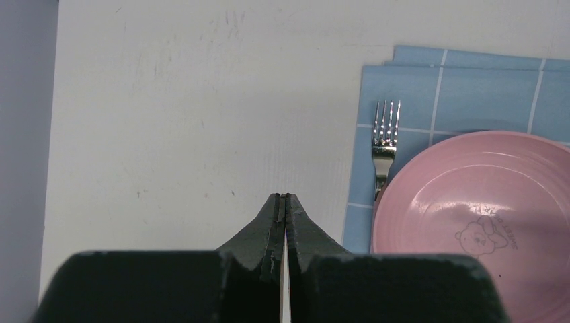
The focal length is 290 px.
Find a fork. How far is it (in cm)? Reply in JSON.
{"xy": [384, 130], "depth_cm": 29.4}
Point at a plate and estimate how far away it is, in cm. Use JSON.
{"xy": [476, 201], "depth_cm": 26.9}
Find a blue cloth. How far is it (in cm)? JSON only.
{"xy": [466, 92], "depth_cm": 27.3}
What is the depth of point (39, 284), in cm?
42.1
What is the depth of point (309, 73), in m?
0.317
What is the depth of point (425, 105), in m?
0.284
